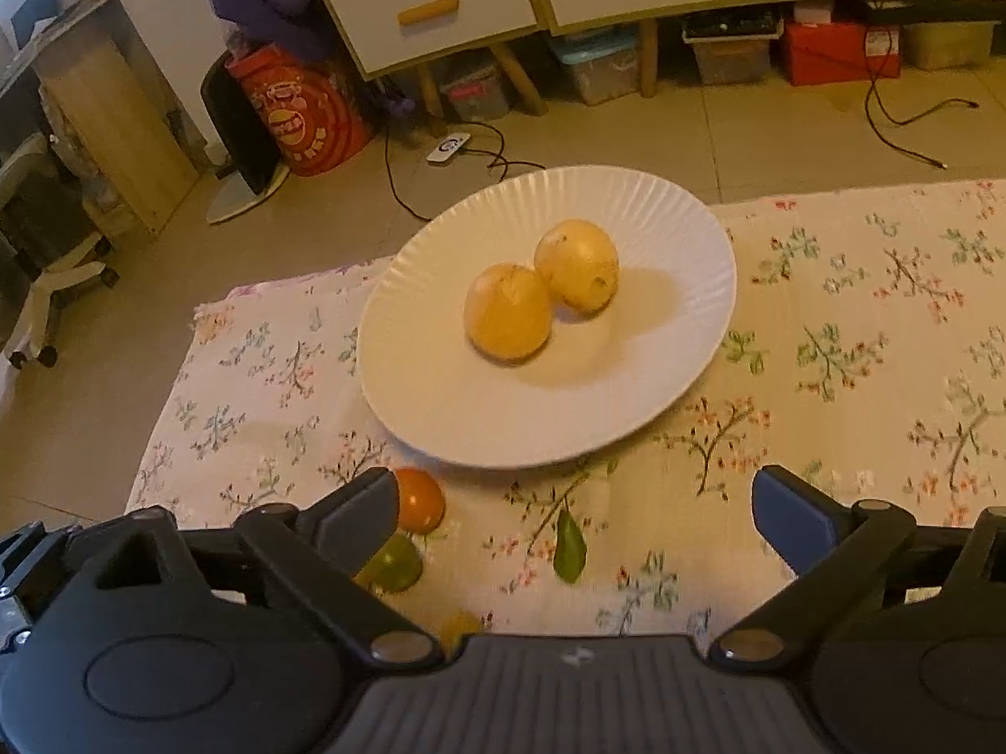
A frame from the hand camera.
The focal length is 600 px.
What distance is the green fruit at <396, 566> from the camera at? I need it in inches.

~10.1 in

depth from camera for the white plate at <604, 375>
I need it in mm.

~300 mm

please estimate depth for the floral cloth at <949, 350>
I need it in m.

~0.262 m

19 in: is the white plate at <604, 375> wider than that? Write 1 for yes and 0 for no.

0

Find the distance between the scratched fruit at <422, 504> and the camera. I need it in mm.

~276 mm

